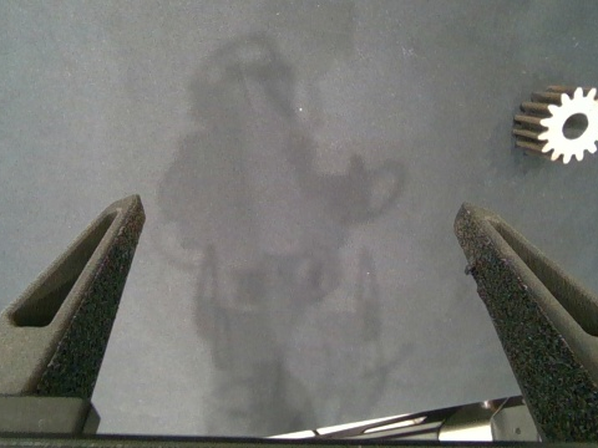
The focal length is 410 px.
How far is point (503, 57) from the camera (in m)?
0.237
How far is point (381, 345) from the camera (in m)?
0.306
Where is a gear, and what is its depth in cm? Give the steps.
Position in the image: (558, 113)
Edge pixels: (561, 154), (565, 87)
Apparent size = sqrt((565 - 561)^2 + (154 - 87)^2) = 67 px
Physical size: about 3.7 cm
Depth = focal length * physical size / apparent size = 410 * 3.7 / 67 = 22.6 cm
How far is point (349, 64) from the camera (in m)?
0.234
